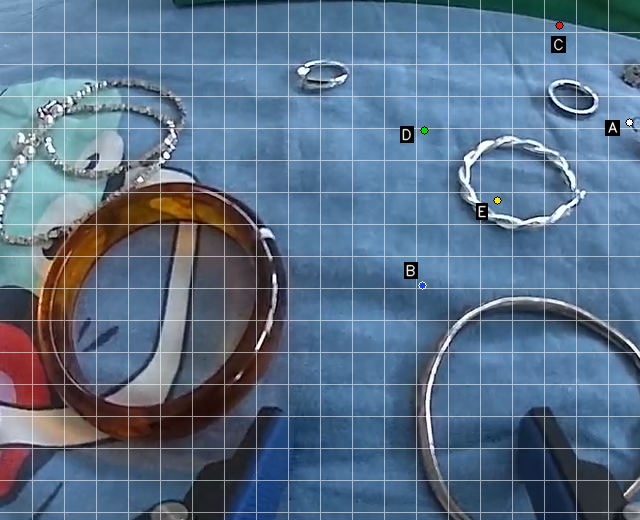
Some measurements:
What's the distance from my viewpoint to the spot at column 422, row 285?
5.4 inches
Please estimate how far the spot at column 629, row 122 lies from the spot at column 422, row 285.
4.6 inches
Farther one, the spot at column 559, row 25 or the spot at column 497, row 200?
the spot at column 559, row 25
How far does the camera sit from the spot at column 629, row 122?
6.6 inches
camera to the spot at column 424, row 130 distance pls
6.6 inches
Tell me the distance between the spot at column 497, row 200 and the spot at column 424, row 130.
1.5 inches
